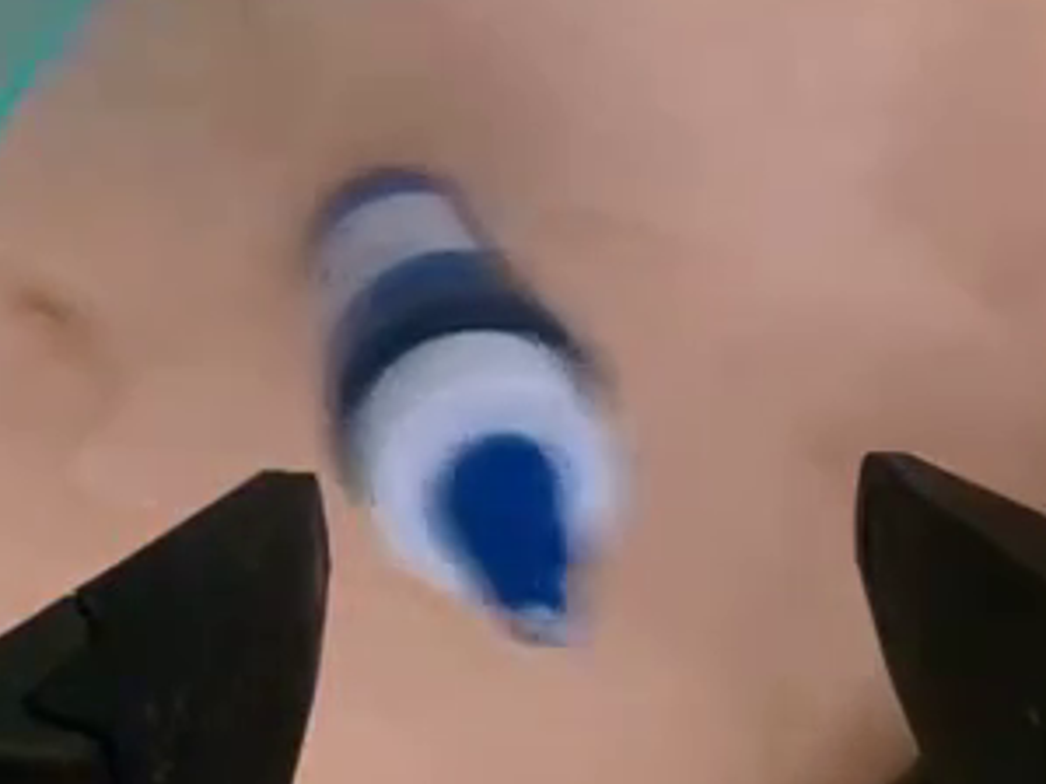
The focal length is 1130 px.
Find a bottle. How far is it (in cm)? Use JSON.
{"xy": [477, 456], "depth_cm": 12.3}
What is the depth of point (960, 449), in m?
0.256
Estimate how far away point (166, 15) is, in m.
0.192
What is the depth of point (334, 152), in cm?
20.6
